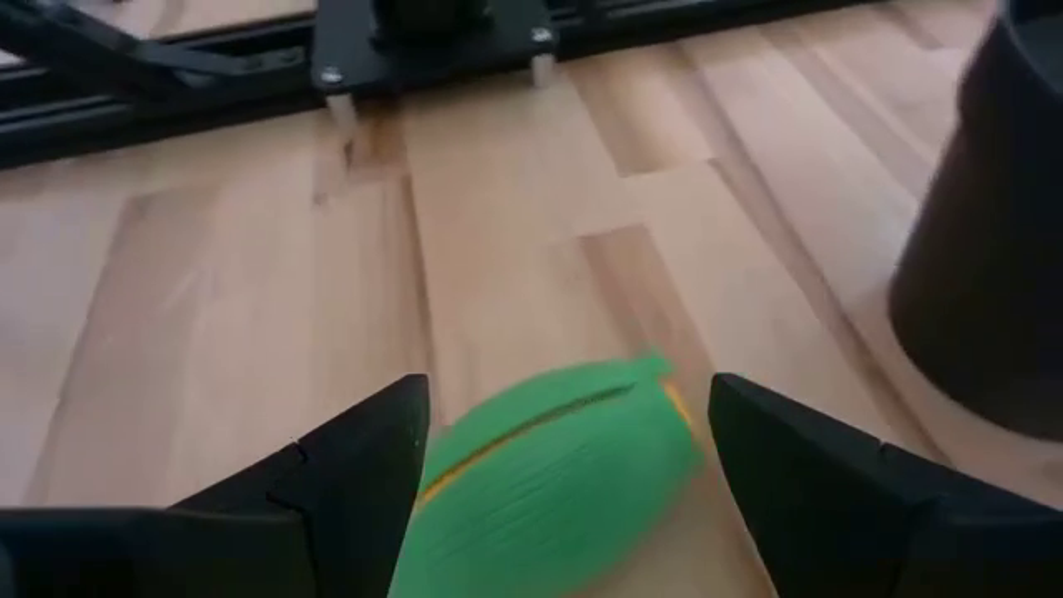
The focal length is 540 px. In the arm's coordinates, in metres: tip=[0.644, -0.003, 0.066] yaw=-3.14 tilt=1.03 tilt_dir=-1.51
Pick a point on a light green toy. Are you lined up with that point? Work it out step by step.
Light green toy: pixel (557, 474)
Going straight down, the gripper lands at: (583, 455)
Offset right in the image ≈ -0.007 m
Offset up in the image ≈ -0.003 m
Image right, in the arm's axes = (cos(yaw), sin(yaw)) = (cos(-3.14), sin(-3.14)) = (-1.000, -0.002)
Image up, in the arm's axes = (-sin(yaw), cos(yaw)) = (0.002, -1.000)
Move = offset right × image right + offset up × image up = -0.007 × (-1.000, -0.002) + (-0.003) × (0.002, -1.000) = (0.007, 0.003) m
Goal = tip + move = (0.644, -0.003) + (0.007, 0.003) = (0.651, 0.000) m
Distance to move = √(0.007² + 0.003²) = 0.008 m
Lined up (within 0.02 m)? 0.008 < 0.02, so yes
